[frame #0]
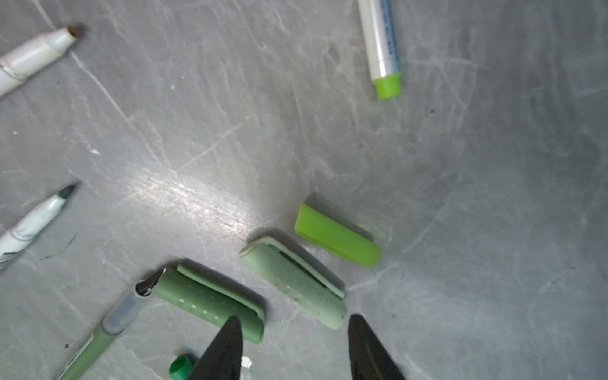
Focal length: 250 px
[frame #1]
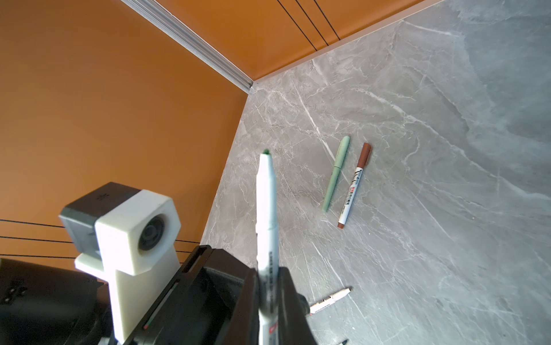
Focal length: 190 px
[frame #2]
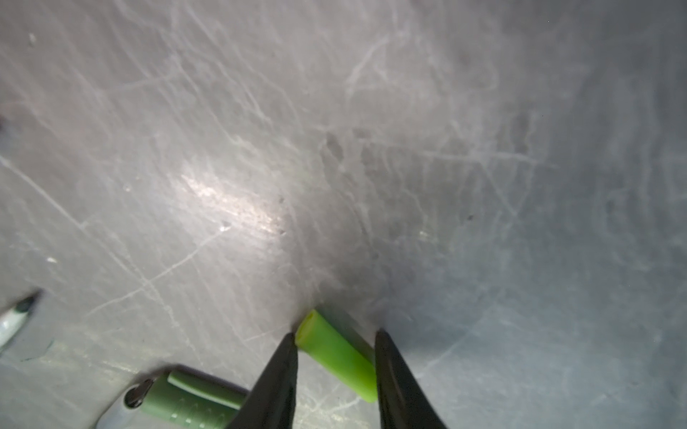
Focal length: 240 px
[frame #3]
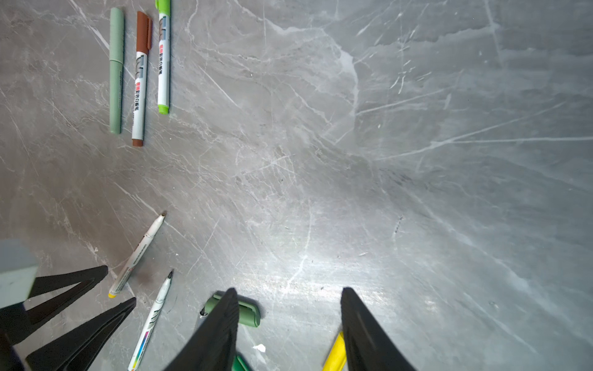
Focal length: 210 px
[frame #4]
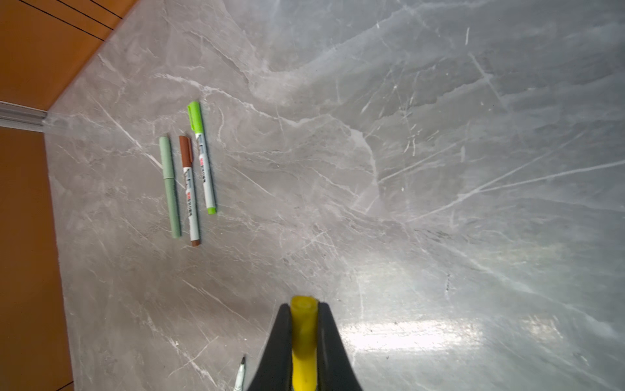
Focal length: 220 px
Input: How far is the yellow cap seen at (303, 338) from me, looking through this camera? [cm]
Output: 8.9
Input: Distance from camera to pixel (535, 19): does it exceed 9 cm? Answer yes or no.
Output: Yes
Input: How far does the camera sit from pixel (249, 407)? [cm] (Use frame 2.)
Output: 6.2
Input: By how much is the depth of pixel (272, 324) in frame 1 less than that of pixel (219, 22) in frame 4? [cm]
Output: 19.7
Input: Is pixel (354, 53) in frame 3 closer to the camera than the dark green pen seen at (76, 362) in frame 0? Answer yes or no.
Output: No
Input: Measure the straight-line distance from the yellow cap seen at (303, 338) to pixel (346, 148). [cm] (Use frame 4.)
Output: 15.7
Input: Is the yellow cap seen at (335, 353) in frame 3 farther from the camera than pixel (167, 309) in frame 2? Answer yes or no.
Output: Yes
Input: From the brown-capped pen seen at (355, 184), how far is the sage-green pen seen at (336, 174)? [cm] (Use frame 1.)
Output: 4.0
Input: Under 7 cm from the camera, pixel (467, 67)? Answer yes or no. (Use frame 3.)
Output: No
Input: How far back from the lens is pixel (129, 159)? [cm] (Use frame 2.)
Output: 7.4
